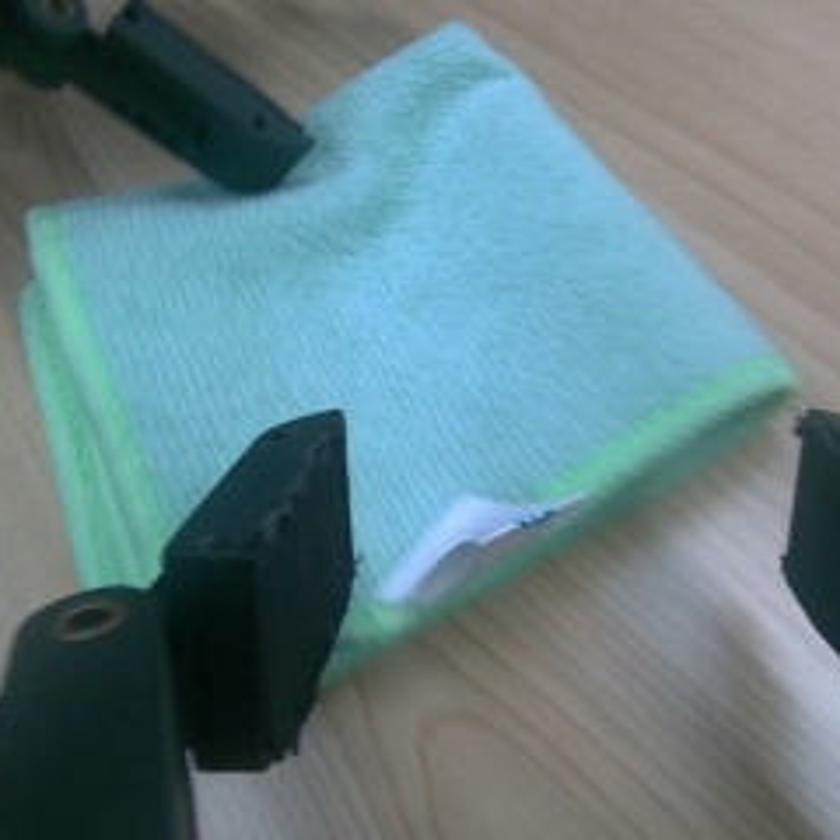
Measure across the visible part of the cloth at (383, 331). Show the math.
True size ≈ 13.1 cm
Edges: (68, 510), (629, 192)
Size in pixels = sqrt((629 - 68)^2 + (510 - 192)^2) = 645 px
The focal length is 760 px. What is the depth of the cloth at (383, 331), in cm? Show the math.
Distance = focal length * true size / size in pixels = 760 * 13.1 / 645 = 15.4 cm
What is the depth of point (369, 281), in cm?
16.6
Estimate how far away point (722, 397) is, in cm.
13.8
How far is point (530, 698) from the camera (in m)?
0.132
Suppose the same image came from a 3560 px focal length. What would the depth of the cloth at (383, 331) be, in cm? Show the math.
Distance = focal length * true size / size in pixels = 3560 * 13.1 / 645 = 72.3 cm
